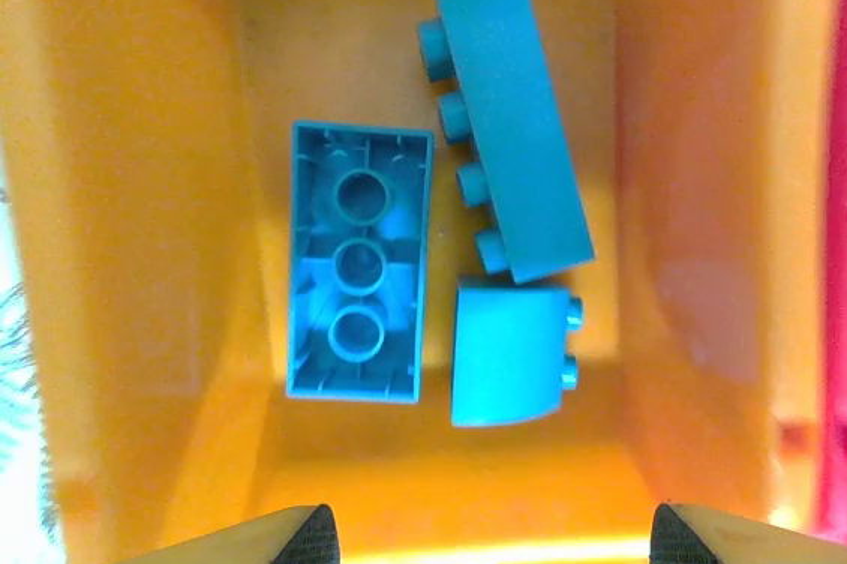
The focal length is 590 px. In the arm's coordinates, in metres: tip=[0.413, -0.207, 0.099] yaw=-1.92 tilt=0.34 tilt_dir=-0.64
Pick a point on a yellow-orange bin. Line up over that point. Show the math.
Yellow-orange bin: at (161, 77)
Going straight down, the gripper lands at: (475, 439)
Offset right in the picture: about -0.058 m
Offset up in the picture: about 0.079 m
Picture right, in the arm's axes = (cos(yaw), sin(yaw)) = (cos(-1.92), sin(-1.92)) = (-0.342, -0.940)
Picture up, in the arm's axes = (-sin(yaw), cos(yaw)) = (0.940, -0.342)
Move = offset right * picture right + offset up * picture up = -0.058 * (-0.342, -0.940) + 0.079 * (0.940, -0.342) = (0.094, 0.028) m
Target = tip + move = (0.413, -0.207) + (0.094, 0.028) = (0.507, -0.179) m
Distance to move = sqrt(0.094^2 + 0.028^2) = 0.098 m
Lined up to begin with (within 0.02 m)? 0.098 >= 0.02, so no
